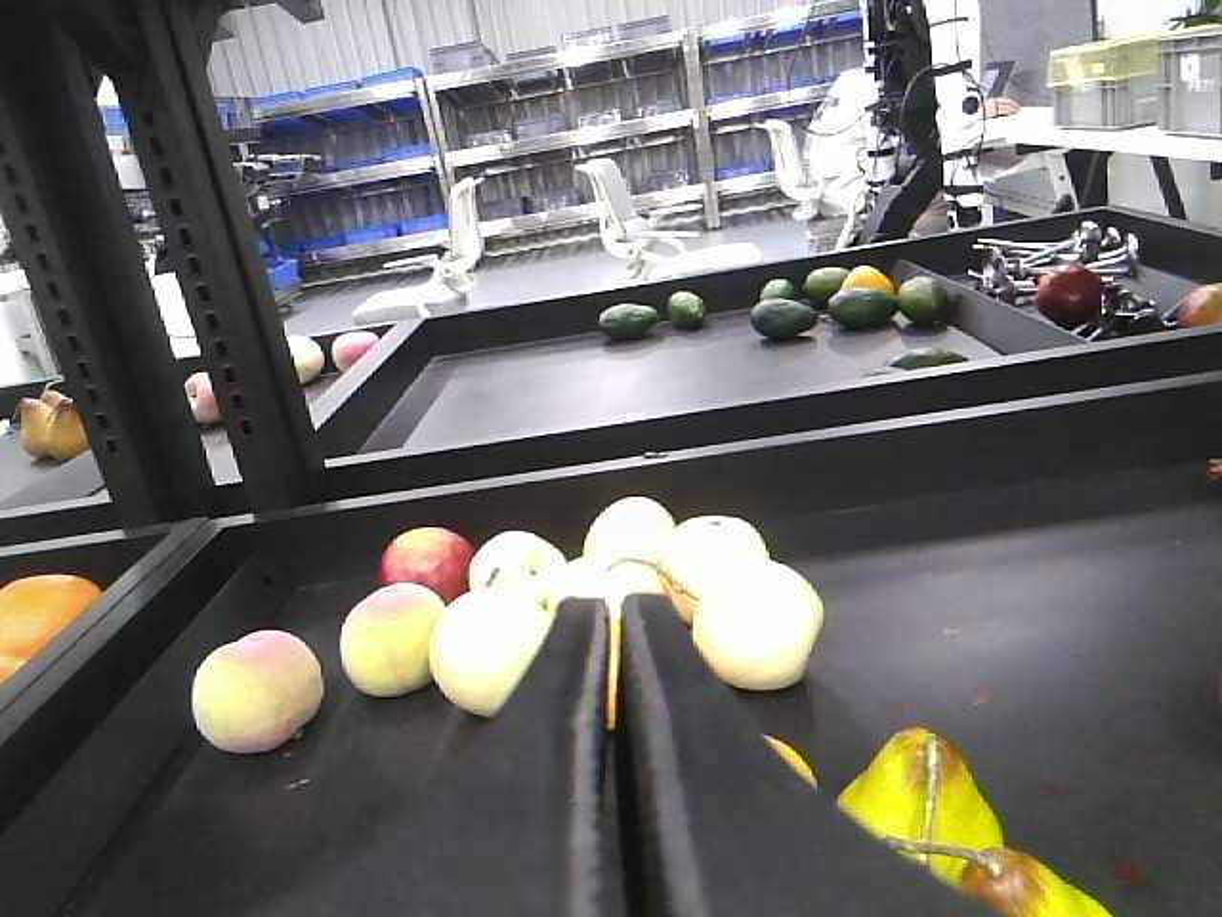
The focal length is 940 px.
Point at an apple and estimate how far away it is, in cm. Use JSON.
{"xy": [340, 348], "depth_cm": 158.4}
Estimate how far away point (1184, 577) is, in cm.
64.1
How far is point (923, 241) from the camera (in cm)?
156.9
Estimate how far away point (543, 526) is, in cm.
84.4
